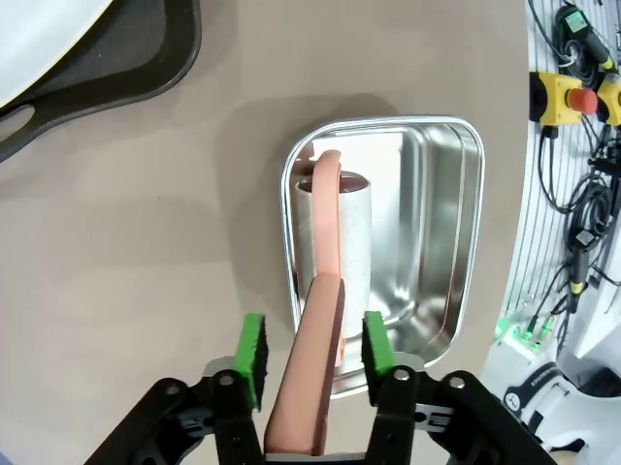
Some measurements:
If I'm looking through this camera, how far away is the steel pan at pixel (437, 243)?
25.3 cm.
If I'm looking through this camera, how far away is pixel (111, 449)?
7.1 cm.
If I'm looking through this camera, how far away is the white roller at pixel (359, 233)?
19.6 cm.
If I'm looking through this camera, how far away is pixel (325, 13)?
18.7 cm.
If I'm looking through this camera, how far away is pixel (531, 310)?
61.1 cm.
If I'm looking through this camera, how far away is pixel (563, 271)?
62.3 cm.
